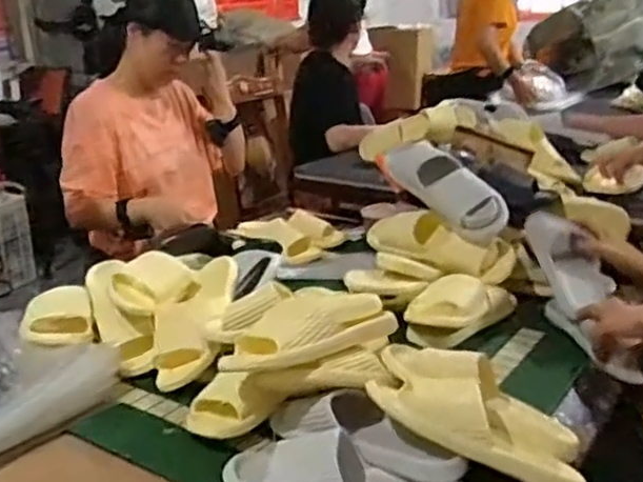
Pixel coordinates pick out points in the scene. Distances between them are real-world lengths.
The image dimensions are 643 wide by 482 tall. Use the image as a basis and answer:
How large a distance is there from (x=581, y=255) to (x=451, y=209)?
10.28 inches

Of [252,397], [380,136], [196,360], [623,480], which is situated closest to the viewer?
[252,397]

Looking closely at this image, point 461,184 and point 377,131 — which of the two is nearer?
point 461,184

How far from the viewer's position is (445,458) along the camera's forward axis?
792 mm

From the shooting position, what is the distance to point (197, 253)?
51.09 inches

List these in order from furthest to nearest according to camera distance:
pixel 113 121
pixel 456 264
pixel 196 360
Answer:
pixel 113 121, pixel 456 264, pixel 196 360

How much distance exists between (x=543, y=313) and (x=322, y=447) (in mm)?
719

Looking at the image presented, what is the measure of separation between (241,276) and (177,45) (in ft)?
2.860

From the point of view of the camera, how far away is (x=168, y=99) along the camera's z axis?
75.19 inches

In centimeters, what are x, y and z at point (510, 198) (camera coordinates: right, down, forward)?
(41.2, -9.3, 155.1)

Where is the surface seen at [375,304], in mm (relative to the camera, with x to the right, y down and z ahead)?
(76, 90, 1000)

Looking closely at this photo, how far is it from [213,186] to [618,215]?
1.063 metres

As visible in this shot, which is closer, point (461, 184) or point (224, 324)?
point (224, 324)

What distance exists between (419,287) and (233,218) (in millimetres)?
1019

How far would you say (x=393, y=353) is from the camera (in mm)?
937

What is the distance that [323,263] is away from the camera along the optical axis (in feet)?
5.290

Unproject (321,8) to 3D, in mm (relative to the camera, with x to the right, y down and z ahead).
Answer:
(0, -855, 2608)

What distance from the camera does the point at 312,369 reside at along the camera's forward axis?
862mm

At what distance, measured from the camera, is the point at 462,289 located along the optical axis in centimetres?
125.0

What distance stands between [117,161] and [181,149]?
0.682ft

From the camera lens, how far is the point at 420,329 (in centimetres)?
124.8

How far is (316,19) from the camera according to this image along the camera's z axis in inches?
103.94

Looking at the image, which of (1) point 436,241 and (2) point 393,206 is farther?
(2) point 393,206
